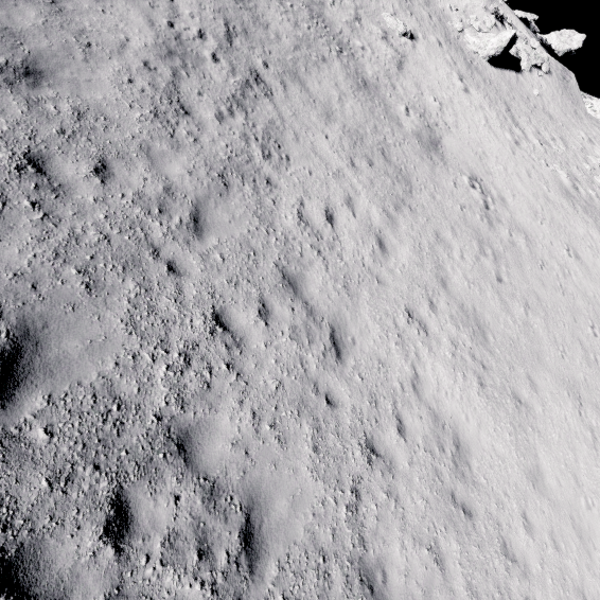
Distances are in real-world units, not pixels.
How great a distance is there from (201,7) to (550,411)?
56.4 feet

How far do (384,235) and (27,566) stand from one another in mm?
10440

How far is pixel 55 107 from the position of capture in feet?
20.4

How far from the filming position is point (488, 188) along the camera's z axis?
53.1 feet

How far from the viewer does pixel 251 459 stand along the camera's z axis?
18.7ft

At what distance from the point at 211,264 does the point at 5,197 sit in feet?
11.1

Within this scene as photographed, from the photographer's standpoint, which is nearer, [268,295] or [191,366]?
[191,366]

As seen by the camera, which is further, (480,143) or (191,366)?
(480,143)

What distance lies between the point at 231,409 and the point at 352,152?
1016 cm

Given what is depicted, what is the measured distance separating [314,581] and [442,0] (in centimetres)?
3660

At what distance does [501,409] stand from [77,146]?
12.2 m

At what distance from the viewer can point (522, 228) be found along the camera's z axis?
15.7 metres

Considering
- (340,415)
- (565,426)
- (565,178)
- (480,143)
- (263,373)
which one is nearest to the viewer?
(263,373)

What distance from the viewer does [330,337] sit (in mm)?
7920

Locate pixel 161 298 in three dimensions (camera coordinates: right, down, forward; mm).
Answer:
(-2460, -34, 5950)

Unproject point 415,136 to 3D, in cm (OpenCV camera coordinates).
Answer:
(518, -742, 1525)

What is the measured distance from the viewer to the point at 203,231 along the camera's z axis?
710 cm

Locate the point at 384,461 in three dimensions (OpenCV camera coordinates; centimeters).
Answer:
(175, 337, 726)

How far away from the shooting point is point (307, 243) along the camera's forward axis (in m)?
8.89

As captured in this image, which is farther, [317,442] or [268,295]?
[268,295]

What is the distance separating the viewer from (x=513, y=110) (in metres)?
24.1

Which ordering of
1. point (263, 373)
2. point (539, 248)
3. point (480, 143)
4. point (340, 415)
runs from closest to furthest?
point (263, 373), point (340, 415), point (539, 248), point (480, 143)

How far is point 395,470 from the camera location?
7328mm
